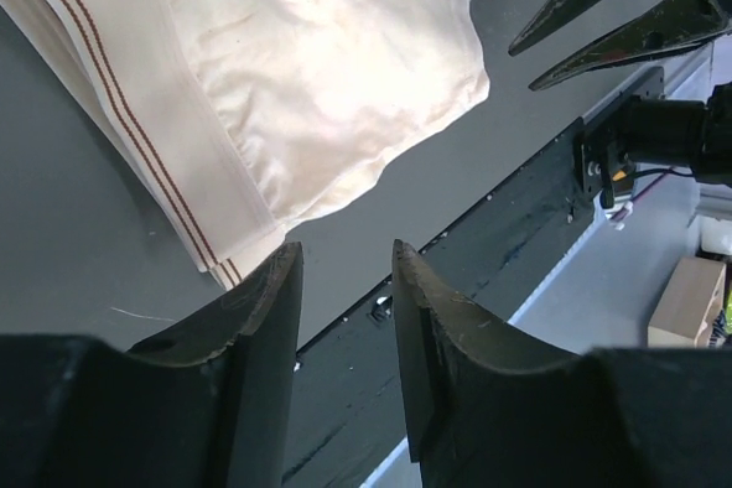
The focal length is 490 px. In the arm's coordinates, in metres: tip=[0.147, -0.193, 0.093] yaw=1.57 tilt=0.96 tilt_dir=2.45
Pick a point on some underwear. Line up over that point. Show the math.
Underwear: at (265, 45)
Where the gripper would land: (225, 211)
Gap right in the picture ≈ 0.025 m
Gap up in the picture ≈ 0.070 m
Picture right, in the arm's axes = (cos(yaw), sin(yaw)) = (cos(1.57), sin(1.57)) = (0.001, 1.000)
Picture up, in the arm's axes = (-sin(yaw), cos(yaw)) = (-1.000, 0.001)
Move = gap right × picture right + gap up × picture up = 0.025 × (0.001, 1.000) + 0.070 × (-1.000, 0.001) = (-0.070, 0.025) m
Goal = tip + move = (0.147, -0.193) + (-0.070, 0.025) = (0.077, -0.168) m
Length of the move = √((-0.070)² + 0.025²) = 0.074 m
Lined up before the move (within 0.02 m)? 0.074 ≥ 0.02, so no
